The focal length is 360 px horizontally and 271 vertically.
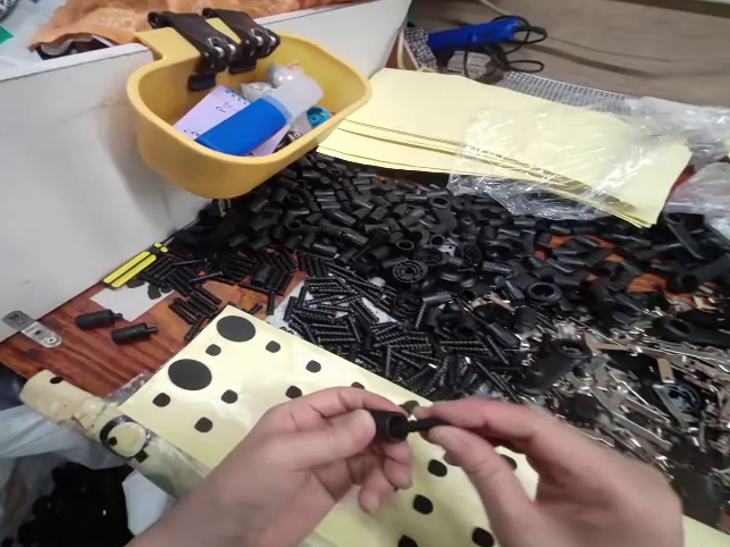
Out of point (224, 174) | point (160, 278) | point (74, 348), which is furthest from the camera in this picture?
point (160, 278)

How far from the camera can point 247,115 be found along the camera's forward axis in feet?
0.74

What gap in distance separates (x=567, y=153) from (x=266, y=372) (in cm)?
51.6

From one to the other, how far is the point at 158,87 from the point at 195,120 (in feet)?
0.12

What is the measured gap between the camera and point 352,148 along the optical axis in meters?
0.54

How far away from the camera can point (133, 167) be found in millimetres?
264

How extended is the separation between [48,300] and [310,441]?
29.0 cm

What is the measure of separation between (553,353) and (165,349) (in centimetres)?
36.0

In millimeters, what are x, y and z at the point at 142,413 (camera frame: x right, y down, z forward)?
(-173, 146, 261)

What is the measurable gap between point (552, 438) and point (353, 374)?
0.558ft

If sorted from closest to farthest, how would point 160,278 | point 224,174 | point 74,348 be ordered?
point 224,174 < point 74,348 < point 160,278

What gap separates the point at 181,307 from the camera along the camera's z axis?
337mm

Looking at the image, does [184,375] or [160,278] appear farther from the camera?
[160,278]

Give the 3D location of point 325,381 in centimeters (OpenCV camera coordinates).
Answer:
(-3.6, 12.1, 31.7)

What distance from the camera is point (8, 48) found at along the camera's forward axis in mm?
410

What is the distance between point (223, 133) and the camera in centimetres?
21.2

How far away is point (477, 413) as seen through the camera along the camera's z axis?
0.19 m

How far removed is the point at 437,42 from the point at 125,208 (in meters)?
0.69

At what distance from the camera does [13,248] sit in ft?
0.72

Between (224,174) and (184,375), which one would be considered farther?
(184,375)

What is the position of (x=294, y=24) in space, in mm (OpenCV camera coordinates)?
(-193, -914, 911)

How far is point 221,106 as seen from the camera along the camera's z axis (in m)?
0.27

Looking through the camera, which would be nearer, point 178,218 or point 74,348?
point 74,348
